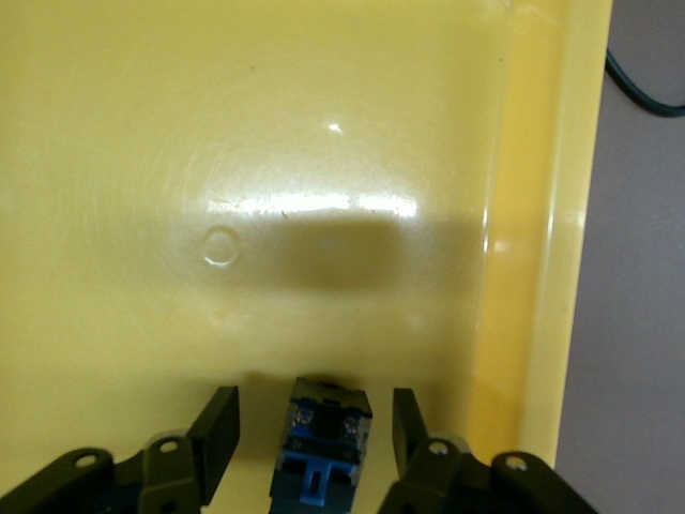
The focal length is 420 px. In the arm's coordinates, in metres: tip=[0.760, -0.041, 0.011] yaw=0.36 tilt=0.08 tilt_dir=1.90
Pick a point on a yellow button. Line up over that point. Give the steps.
Yellow button: pixel (320, 444)
Going straight down, the gripper lands at: (317, 409)
Error right in the image ~ 0.002 m
Error up in the image ~ -0.003 m
Image right, in the arm's axes = (cos(yaw), sin(yaw)) = (cos(0.36), sin(0.36)) = (0.936, 0.352)
Image up, in the arm's axes = (-sin(yaw), cos(yaw)) = (-0.352, 0.936)
Move = error right * image right + error up * image up = 0.002 * (0.936, 0.352) + (-0.003) * (-0.352, 0.936) = (0.003, -0.002) m
Target = tip + move = (0.760, -0.041) + (0.003, -0.002) = (0.763, -0.043) m
Distance to move = sqrt(0.003**2 + (-0.002)**2) = 0.004 m
Lined up already (within 0.02 m)? 0.004 < 0.02, so yes
